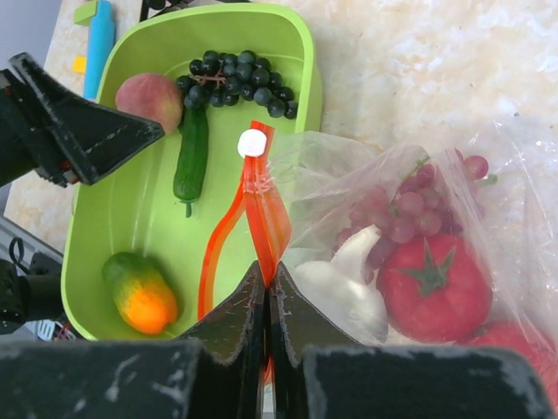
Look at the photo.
Query: Camera-to-tomato @ (433, 284) range? Tell me briefly.
Result: I'd say 26.3 cm.
Query: Please work out how wide the tomato @ (433, 284) is. Tell me briefly.
Result: Something like 7.1 cm.
Query: Estimate the true distance between the tomato @ (433, 284) and the cucumber @ (194, 127). Tell me briefly.
Result: I'd say 30.5 cm.
